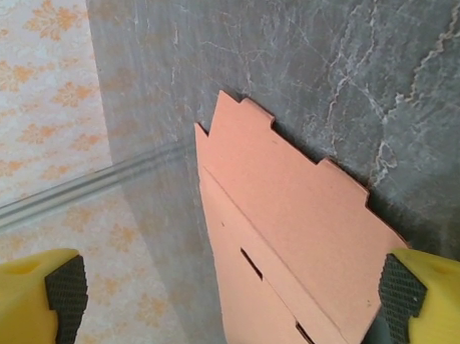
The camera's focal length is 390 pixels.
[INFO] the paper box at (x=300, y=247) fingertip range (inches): 2.4
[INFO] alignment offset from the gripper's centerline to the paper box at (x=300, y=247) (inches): right: 1.0; down: 1.4
